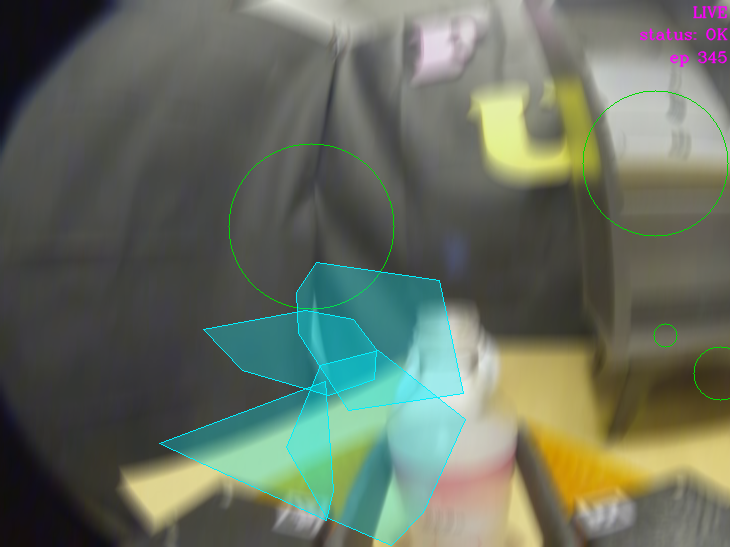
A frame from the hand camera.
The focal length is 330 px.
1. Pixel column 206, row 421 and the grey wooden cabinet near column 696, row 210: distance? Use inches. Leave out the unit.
47.0
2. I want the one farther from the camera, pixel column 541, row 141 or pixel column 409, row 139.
pixel column 409, row 139
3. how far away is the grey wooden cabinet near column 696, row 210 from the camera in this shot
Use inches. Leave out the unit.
12.2
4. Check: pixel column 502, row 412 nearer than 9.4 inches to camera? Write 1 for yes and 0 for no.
1
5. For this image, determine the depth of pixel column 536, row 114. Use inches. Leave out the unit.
25.3
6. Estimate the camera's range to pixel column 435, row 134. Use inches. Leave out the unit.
31.5
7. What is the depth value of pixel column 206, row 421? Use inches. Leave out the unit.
27.2
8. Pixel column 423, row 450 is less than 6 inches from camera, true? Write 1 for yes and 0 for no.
1
